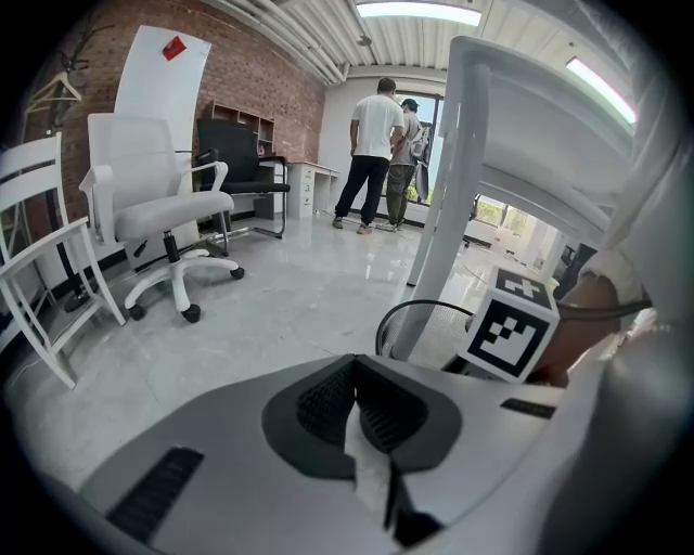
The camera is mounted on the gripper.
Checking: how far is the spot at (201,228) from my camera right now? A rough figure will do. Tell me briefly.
In camera coordinates, the spot at (201,228) has a depth of 130 centimetres.
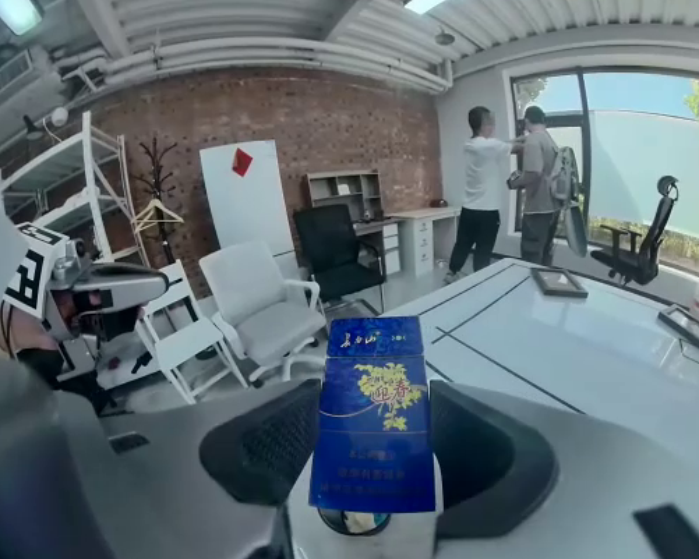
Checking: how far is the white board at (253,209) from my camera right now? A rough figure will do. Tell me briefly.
In camera coordinates, the white board at (253,209) has a depth of 143 centimetres.
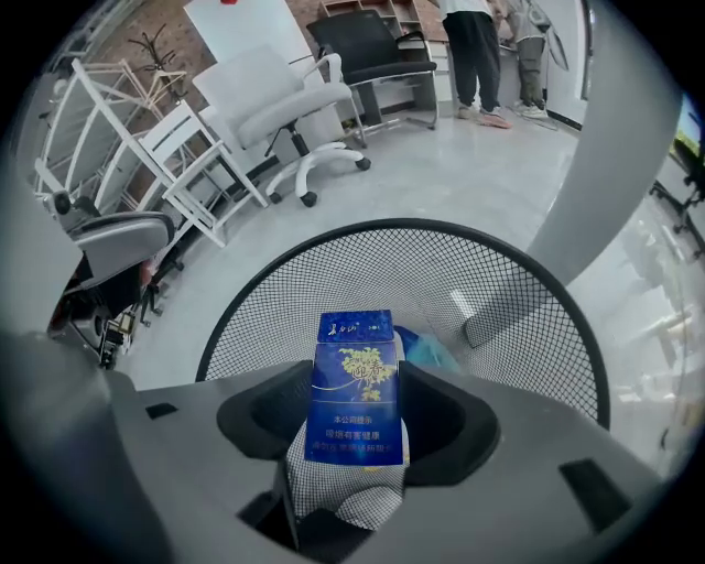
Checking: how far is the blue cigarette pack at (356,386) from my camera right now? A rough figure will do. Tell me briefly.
In camera coordinates, the blue cigarette pack at (356,386) has a depth of 9 centimetres.
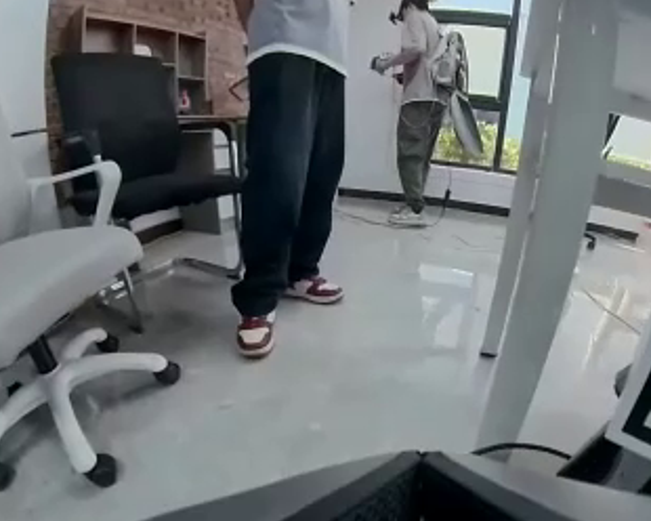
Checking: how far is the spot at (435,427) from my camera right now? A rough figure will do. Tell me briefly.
In camera coordinates, the spot at (435,427) has a depth of 61 centimetres.
